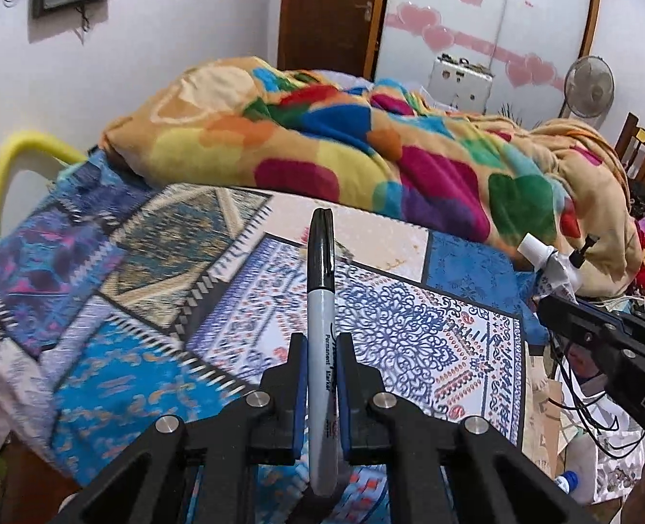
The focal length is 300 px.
- Is pixel <384, 301> in front of pixel <309, 363>, as seen from the camera?
= no
- Is pixel <382, 197> in front of pixel <201, 76>, as seen from the camera?
= yes
- Is pixel <197, 144> in front of pixel <482, 300>, as seen from the camera?
= no
- What's the straight distance from pixel <202, 131> over to pixel <384, 301> in centimetres?
= 42.8
- For this image, is pixel <202, 131> less than 30 cm away from the camera?
= no
- Estimate the real-world distance between pixel <382, 197> and pixel <309, 363>. Use centimetres.
= 37.2
